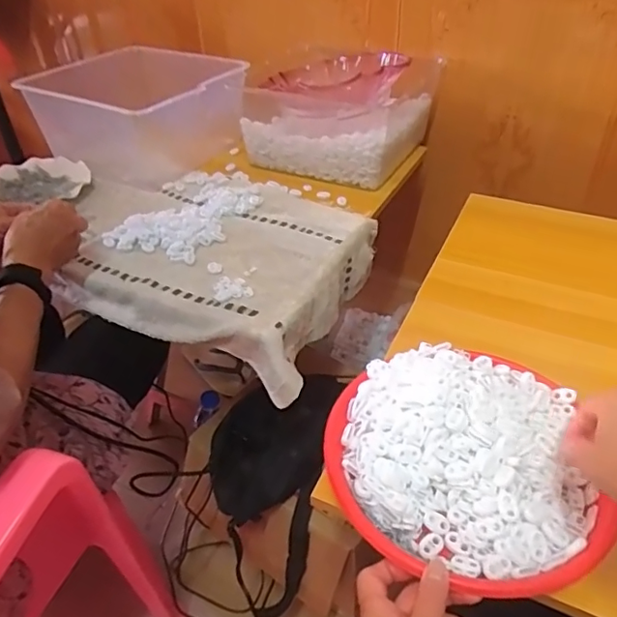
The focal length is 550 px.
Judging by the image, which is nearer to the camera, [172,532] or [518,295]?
[518,295]

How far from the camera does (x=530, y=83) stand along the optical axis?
2.958ft

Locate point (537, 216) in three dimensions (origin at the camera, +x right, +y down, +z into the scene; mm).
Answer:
(345, -139, 829)

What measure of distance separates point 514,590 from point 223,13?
103.5 centimetres

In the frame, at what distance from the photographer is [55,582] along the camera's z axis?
1.949 feet

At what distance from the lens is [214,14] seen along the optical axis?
1034mm

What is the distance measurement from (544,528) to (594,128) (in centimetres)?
72.5

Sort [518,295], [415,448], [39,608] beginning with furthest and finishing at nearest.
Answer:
[518,295] → [39,608] → [415,448]

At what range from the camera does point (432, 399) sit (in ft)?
1.585

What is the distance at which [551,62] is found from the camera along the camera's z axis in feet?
2.847

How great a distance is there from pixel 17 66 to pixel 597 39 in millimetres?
1197

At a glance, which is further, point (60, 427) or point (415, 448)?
point (60, 427)

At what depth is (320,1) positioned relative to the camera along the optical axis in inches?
37.07

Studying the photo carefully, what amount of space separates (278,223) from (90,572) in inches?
24.17

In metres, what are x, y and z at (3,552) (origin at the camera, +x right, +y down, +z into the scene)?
(-0.251, 0.201, 0.452)

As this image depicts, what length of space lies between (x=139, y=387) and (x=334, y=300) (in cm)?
32.5

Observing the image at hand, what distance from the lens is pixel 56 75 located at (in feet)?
2.800

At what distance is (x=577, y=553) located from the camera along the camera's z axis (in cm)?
40.2

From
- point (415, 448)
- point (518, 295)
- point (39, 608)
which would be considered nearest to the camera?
point (415, 448)

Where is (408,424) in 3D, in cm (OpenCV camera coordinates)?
(8.7, 10.0, 47.5)

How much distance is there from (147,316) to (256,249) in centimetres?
17.2

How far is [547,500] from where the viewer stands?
437 mm

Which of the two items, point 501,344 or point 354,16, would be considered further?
point 354,16
